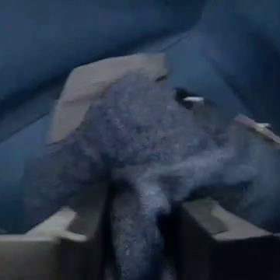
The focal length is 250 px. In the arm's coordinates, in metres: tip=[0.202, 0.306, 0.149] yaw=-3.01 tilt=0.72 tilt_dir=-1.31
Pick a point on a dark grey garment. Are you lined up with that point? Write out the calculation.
Dark grey garment: pixel (150, 166)
Where the gripper would land if lowered vertically: (136, 186)
Gap right in the picture ≈ 0.005 m
Gap up in the picture ≈ 0.002 m
Picture right, in the arm's axes = (cos(yaw), sin(yaw)) = (cos(-3.01), sin(-3.01)) = (-0.991, -0.131)
Picture up, in the arm's axes = (-sin(yaw), cos(yaw)) = (0.131, -0.991)
Move = gap right × picture right + gap up × picture up = 0.005 × (-0.991, -0.131) + 0.002 × (0.131, -0.991) = (-0.005, -0.003) m
Goal = tip + move = (0.202, 0.306) + (-0.005, -0.003) = (0.197, 0.303) m
Length of the move = √((-0.005)² + (-0.003)²) = 0.006 m
Lined up (within 0.02 m)? 0.006 < 0.02, so yes
